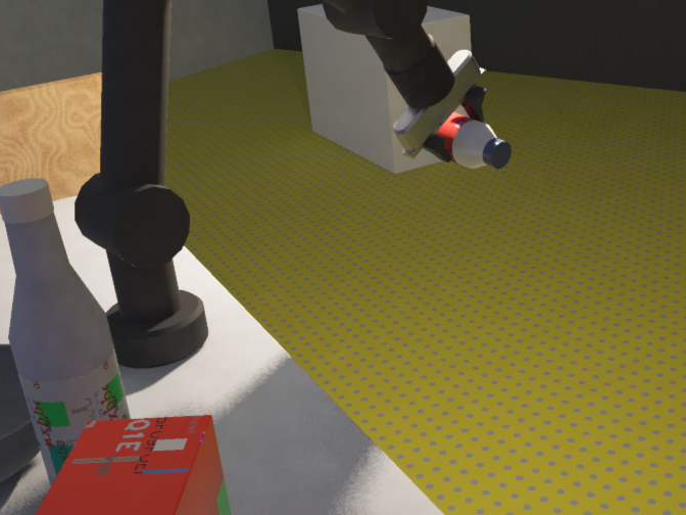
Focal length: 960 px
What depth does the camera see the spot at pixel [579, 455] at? 1731 millimetres.
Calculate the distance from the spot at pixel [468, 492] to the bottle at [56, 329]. 1214 millimetres.
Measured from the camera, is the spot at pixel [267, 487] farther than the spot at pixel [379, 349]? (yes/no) No.
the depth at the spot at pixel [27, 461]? 686 millimetres.
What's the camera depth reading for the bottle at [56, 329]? 585 millimetres.
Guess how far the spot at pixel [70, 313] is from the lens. 589 millimetres.
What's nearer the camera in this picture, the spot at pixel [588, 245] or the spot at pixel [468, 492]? The spot at pixel [468, 492].
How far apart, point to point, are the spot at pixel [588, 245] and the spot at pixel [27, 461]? 2062 millimetres.
